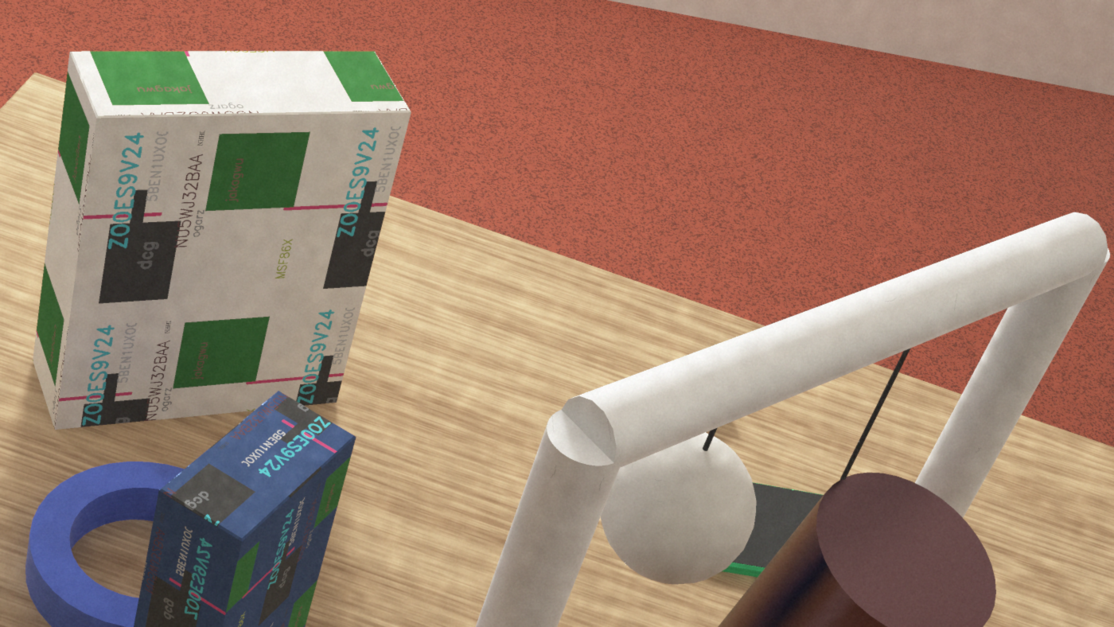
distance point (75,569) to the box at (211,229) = 18.6 cm
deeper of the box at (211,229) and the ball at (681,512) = the box
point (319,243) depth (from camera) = 99.3 cm
